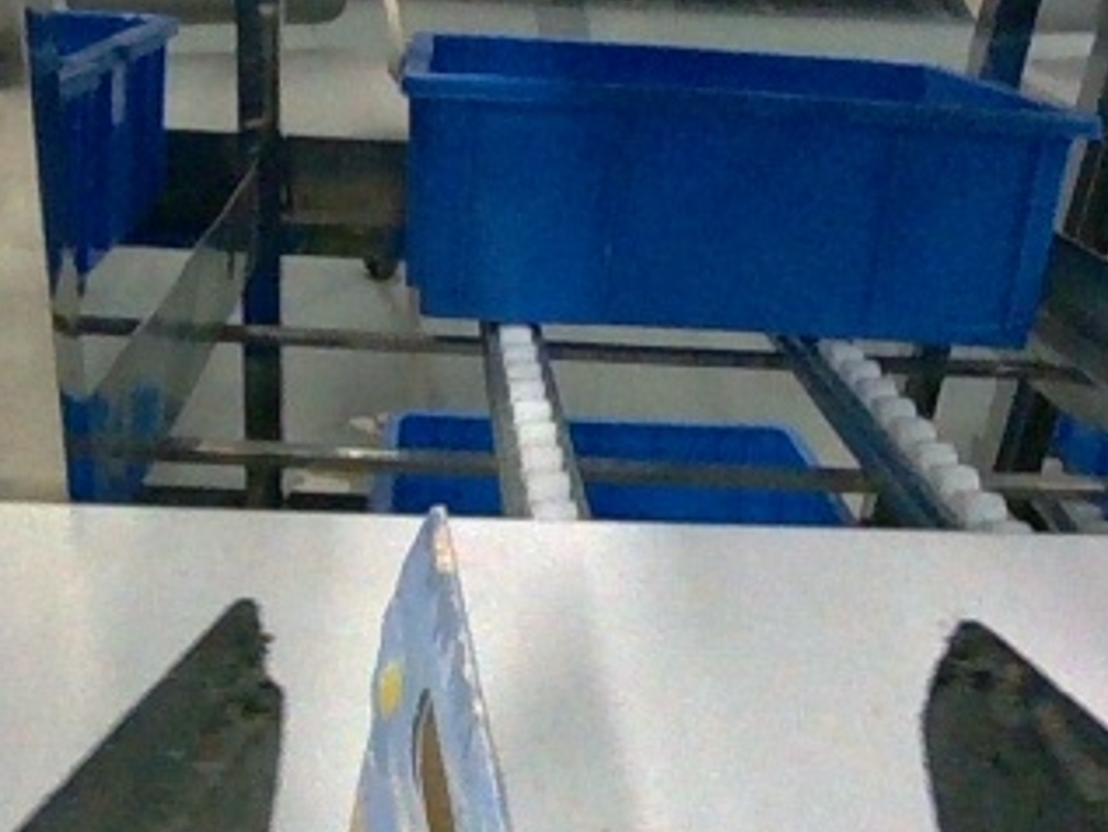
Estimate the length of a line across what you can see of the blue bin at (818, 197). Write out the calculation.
Physical size ≈ 43.9 cm
Endpoints: (412, 173), (1054, 212)
Apparent size = sqrt((1054 - 412)^2 + (212 - 173)^2) = 643 px
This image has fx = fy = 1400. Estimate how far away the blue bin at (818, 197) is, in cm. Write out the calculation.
Distance from the camera = focal length * physical size / apparent size = 1400 * 43.9 / 643 = 95.6 cm
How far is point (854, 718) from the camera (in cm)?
47.7
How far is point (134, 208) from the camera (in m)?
1.127
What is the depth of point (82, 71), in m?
0.874
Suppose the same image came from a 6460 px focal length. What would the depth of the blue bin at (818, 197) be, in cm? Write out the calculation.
Distance from the camera = focal length * physical size / apparent size = 6460 * 43.9 / 643 = 441.0 cm
